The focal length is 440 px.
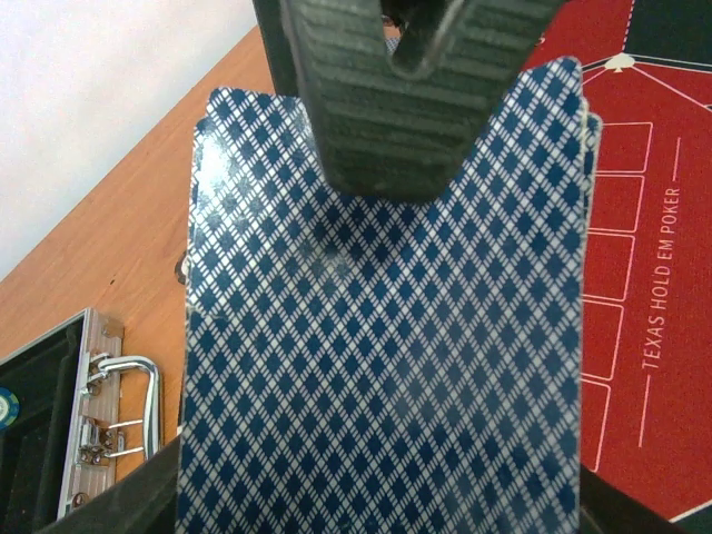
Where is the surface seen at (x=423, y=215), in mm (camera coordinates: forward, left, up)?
(63, -10, 8)

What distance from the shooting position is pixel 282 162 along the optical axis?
0.07 meters

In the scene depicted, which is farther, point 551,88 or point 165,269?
point 165,269

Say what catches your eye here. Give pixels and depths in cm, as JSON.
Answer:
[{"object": "deck", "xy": [389, 367], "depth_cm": 6.1}]

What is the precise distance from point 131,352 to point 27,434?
0.302 ft

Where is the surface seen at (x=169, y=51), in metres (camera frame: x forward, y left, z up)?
(0.510, 0.216, 0.256)

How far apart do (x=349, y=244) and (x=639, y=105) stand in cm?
25.5

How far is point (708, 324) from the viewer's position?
17.4 cm

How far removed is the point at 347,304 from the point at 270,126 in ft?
0.10

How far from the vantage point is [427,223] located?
0.06m

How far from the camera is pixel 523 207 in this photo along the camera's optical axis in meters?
0.06

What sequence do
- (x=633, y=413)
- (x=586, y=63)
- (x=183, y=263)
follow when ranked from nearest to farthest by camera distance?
(x=633, y=413)
(x=586, y=63)
(x=183, y=263)

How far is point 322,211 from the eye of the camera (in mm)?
64

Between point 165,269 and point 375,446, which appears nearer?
point 375,446

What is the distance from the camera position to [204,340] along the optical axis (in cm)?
6.2

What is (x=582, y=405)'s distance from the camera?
179mm

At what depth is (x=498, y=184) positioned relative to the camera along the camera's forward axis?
6.1cm

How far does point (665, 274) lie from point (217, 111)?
8.00 inches
